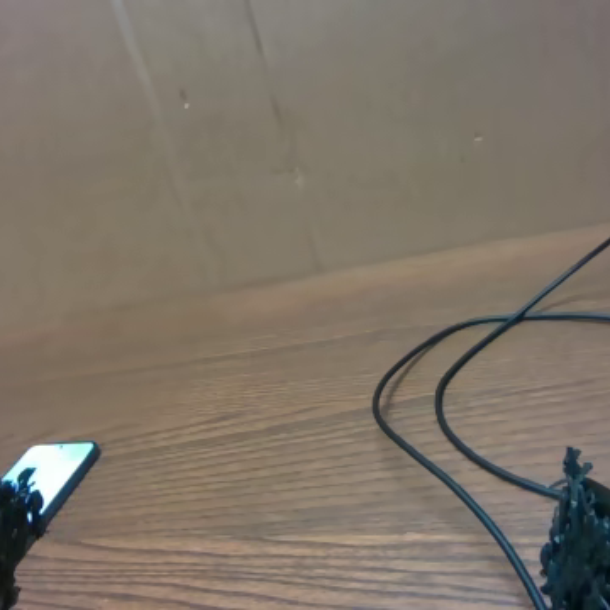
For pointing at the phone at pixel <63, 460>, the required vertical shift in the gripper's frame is down.
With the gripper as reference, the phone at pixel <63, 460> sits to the left.
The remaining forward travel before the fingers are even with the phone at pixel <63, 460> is 279 mm.
